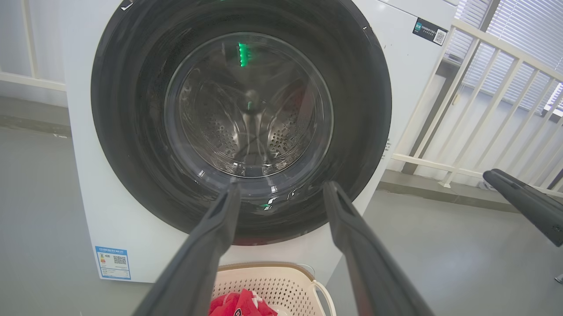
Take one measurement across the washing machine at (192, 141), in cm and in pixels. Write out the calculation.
Physical size ~ 58.8 cm
Endpoints: (73, 141), (396, 141)
Size in the image = 396 - 73 = 323 px
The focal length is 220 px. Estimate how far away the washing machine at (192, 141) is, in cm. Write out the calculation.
Distance = focal length * physical size / size in the image = 220 * 58.8 / 323 = 40.0 cm
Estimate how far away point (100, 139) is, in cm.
32.5
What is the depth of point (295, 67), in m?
0.353
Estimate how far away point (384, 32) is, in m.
0.345
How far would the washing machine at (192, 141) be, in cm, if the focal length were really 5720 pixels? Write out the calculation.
Distance = focal length * physical size / size in the image = 5720 * 58.8 / 323 = 1041.3 cm
